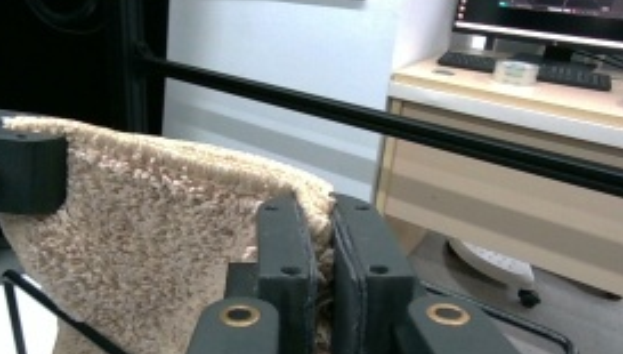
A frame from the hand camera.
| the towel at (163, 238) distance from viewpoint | 6 in. |
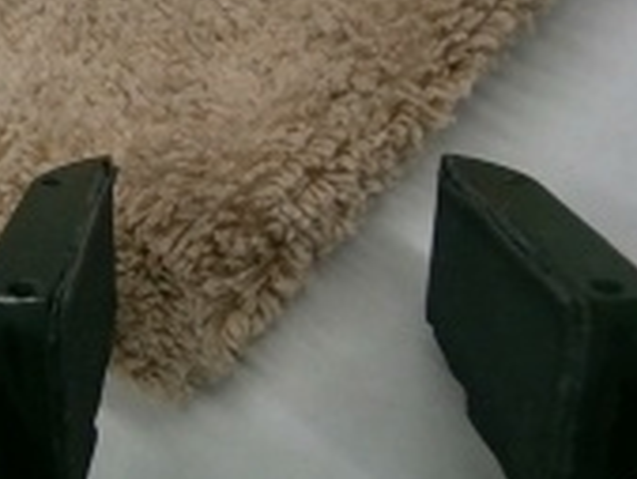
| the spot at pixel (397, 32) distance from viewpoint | 4 in. |
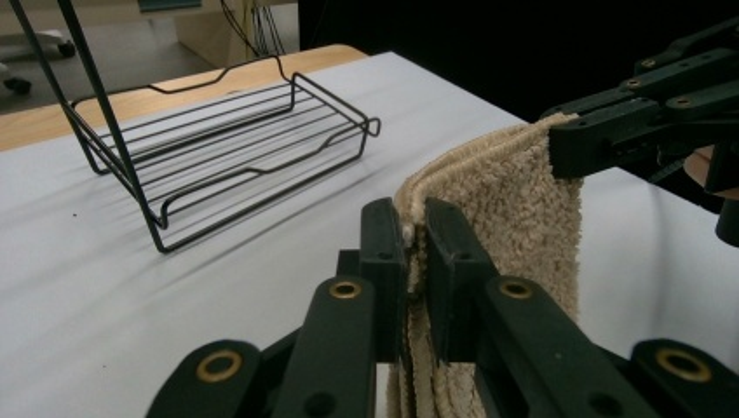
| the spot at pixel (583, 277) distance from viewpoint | 12 in. |
